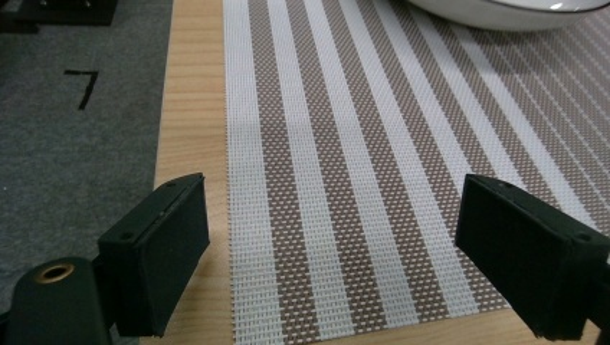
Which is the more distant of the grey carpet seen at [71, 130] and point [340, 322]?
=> the grey carpet seen at [71, 130]
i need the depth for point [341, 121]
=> 14.3 centimetres
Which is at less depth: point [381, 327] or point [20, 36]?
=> point [381, 327]
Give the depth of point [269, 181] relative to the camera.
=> 12.3 centimetres
